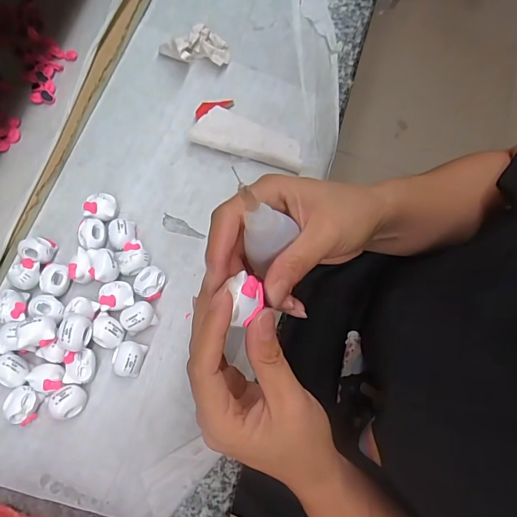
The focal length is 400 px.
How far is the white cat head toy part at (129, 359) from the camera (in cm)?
29.1
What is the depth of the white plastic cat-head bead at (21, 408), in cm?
27.9
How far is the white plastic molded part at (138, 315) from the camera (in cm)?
29.9
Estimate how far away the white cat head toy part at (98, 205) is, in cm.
32.3
